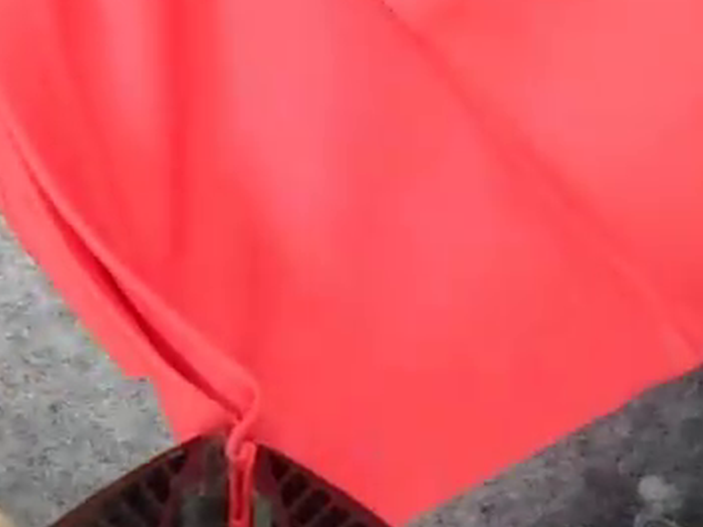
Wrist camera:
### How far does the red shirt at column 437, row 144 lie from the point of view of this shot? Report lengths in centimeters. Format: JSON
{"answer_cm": 19.3}

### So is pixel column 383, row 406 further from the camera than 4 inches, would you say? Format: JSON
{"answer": true}

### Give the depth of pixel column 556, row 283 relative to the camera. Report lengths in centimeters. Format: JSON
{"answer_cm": 20.3}

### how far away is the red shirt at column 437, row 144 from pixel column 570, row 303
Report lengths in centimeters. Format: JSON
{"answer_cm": 4.8}

